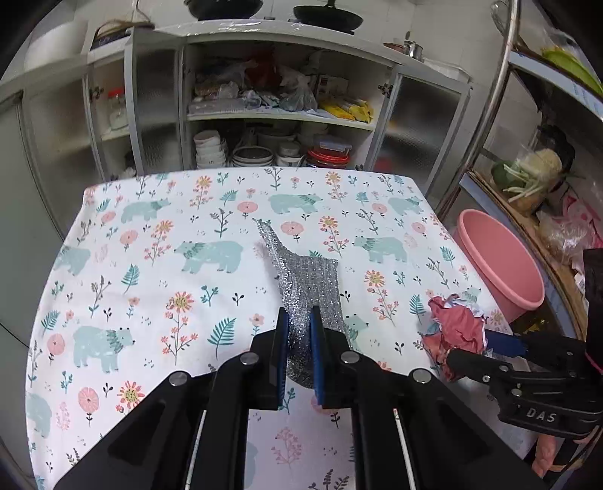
Q1. From where the camera is, is the point at (x=290, y=199) the more distant one compared to the point at (x=368, y=166)?
A1. No.

Q2. For this image, determine the depth of the point at (x=419, y=364). Give it in cm.
A2. 15.9 cm.

Q3. How far is the point at (x=175, y=178) from me, looking through this camera? Give it in cm.
A3. 25.9 cm.

